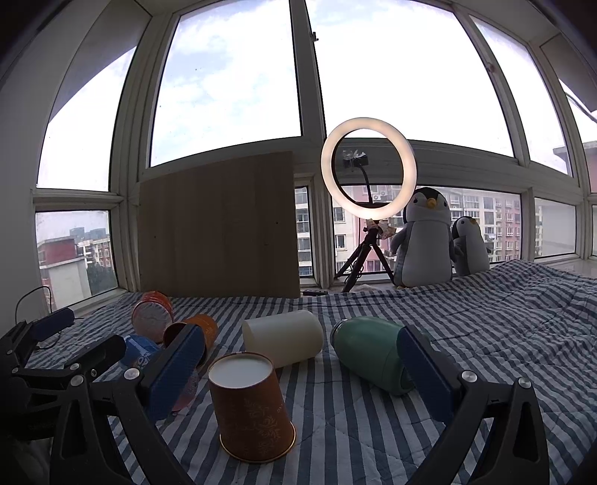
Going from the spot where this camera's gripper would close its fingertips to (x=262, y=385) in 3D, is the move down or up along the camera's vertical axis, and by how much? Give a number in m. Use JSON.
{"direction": "down", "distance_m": 0.052}

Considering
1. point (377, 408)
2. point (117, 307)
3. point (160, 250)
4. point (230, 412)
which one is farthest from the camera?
point (160, 250)

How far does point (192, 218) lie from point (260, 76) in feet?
1.801

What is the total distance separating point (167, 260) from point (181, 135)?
1.493ft

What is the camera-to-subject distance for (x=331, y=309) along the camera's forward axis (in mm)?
485

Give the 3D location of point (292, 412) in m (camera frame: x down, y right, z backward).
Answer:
(0.159, -0.008, -0.199)

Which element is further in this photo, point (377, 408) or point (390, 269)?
point (390, 269)

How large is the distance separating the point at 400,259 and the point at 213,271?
53.8 centimetres

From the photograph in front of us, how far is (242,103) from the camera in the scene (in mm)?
636

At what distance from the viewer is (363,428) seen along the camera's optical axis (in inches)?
6.54

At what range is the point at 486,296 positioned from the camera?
410mm

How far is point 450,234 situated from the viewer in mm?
571

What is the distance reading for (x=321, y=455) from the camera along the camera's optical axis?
0.457ft

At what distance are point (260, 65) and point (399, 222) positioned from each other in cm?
74.0

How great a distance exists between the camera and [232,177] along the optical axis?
61.4cm

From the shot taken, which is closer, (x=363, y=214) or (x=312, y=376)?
(x=312, y=376)

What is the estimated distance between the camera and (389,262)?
64.0cm

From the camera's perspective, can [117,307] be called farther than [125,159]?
No

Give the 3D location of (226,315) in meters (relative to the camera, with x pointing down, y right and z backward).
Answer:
(0.126, -0.162, -0.475)

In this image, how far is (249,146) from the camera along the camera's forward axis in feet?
2.090

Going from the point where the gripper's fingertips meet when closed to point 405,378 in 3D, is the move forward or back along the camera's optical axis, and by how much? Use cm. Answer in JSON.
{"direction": "forward", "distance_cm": 6.6}

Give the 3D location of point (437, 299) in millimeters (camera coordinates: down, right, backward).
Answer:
(94, 316, -457)

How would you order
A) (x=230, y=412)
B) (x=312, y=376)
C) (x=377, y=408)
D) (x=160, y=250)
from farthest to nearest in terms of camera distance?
1. (x=160, y=250)
2. (x=312, y=376)
3. (x=377, y=408)
4. (x=230, y=412)

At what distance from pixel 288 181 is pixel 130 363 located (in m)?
0.549

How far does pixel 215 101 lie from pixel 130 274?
72.0cm

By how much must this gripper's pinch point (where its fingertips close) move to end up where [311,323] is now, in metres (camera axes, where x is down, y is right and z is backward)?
(0.049, 0.013, -0.164)

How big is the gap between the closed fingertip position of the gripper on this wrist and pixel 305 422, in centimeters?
13.5
